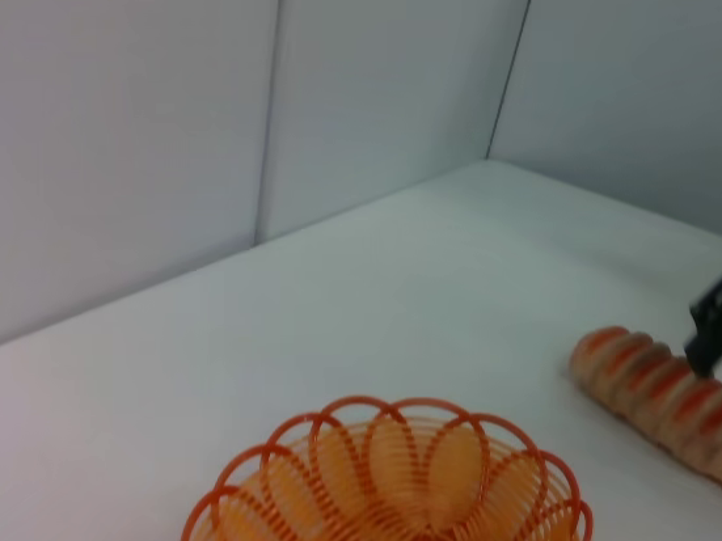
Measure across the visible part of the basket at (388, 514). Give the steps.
True size ≈ 15.2 cm
Edge pixels: (199, 501), (585, 501)
Apparent size = 585 − 199 = 386 px
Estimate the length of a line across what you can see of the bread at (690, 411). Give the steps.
True size ≈ 4.7 cm
Edge pixels: (668, 453), (710, 377)
Apparent size = √((710 − 668)² + (453 − 377)²) = 87 px
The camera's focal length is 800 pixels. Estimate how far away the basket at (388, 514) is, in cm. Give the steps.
Depth = focal length × true size / apparent size = 800 × 15.2 / 386 = 31.5 cm
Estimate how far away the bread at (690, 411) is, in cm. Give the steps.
Depth = focal length × true size / apparent size = 800 × 4.7 / 87 = 43.2 cm
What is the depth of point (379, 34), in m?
0.602
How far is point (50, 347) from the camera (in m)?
0.418
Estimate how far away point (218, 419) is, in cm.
39.3
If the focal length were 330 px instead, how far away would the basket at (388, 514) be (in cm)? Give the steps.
Depth = focal length × true size / apparent size = 330 × 15.2 / 386 = 13.0 cm
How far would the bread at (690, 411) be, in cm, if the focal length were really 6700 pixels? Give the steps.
Depth = focal length × true size / apparent size = 6700 × 4.7 / 87 = 362.0 cm
